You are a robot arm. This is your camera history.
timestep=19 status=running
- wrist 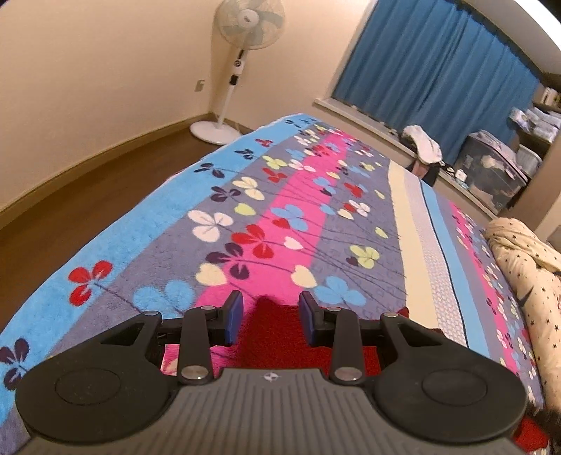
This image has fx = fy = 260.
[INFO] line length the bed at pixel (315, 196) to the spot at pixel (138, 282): 44.5 centimeters.
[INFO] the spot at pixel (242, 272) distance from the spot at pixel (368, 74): 241.1 centimeters.
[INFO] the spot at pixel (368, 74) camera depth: 197.1 centimeters.
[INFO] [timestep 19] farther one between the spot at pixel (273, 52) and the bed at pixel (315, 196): The spot at pixel (273, 52).
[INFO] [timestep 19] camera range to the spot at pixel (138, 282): 26.8 centimeters.
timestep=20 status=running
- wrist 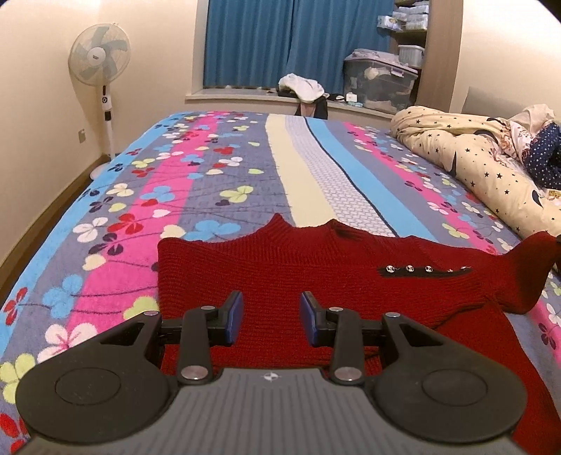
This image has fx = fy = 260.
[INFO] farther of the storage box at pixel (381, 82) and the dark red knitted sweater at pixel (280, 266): The storage box.
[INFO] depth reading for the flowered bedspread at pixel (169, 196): 50.3 centimeters.
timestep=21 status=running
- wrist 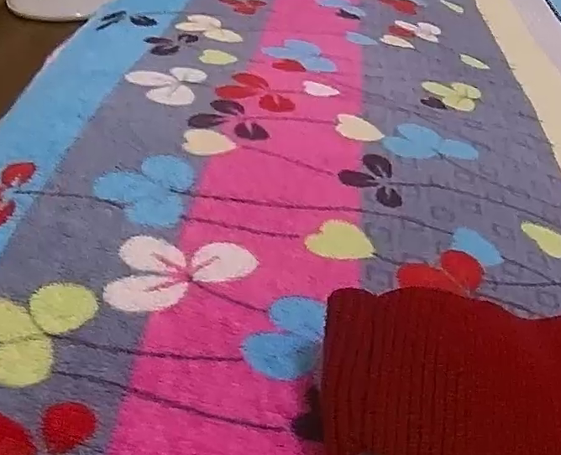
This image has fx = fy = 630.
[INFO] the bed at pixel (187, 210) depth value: 38.5 centimeters.
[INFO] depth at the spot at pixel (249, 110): 50.9 centimeters.
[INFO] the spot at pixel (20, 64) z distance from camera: 154.6 centimeters.
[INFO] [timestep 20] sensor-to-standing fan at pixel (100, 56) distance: 106.4 centimeters.
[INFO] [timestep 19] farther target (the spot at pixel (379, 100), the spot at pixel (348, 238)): The spot at pixel (379, 100).
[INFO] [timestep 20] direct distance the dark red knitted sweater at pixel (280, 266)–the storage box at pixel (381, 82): 215.0 centimeters.
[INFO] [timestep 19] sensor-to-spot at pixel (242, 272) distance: 34.5 centimeters.
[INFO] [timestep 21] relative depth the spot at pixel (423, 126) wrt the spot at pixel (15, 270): 24.7 centimeters.
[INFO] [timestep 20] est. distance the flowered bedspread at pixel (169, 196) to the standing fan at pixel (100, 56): 145.3 centimeters.
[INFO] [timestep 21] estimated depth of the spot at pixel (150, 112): 47.7 centimeters.
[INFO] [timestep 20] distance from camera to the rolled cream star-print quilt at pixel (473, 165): 75.1 centimeters.
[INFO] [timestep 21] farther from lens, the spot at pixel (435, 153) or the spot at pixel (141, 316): The spot at pixel (435, 153).
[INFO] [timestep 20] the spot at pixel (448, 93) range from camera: 173.5 centimeters.
